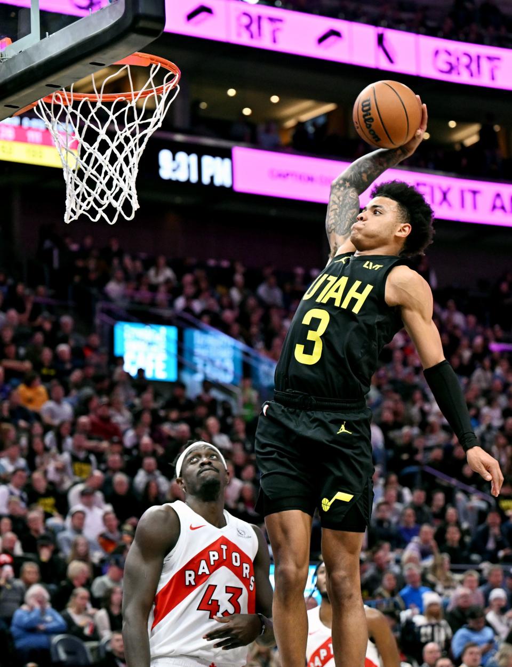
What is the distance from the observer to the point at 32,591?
9.95m

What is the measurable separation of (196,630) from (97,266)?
14.0 metres

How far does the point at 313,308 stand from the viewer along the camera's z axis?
4.94m

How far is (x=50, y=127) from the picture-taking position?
6664 mm

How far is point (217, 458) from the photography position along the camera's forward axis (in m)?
5.78

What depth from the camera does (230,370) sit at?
59.7ft

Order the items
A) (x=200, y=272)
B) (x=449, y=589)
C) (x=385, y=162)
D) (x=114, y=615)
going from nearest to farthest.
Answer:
(x=385, y=162)
(x=114, y=615)
(x=449, y=589)
(x=200, y=272)

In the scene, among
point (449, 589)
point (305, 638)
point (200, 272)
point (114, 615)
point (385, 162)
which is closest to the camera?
point (305, 638)

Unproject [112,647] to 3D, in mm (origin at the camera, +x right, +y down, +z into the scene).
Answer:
(-1192, 2611, 9633)

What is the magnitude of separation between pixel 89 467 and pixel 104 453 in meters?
0.63

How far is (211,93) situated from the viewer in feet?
88.1

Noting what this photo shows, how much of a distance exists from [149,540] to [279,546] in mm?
958

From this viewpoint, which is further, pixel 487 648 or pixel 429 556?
pixel 429 556

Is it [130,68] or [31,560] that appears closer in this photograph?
[130,68]

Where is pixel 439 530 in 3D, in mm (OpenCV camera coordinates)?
(2345, 2525, 14805)

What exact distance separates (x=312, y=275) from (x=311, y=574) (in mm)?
16042

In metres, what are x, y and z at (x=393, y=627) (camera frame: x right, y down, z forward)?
(1.33, 2.86, 11.23)

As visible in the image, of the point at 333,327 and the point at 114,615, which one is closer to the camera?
the point at 333,327

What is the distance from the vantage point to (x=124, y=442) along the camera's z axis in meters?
14.6

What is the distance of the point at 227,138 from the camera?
78.5ft

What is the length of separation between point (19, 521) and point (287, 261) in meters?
16.2

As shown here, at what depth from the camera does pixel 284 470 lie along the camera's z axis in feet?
15.6

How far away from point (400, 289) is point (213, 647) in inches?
75.5
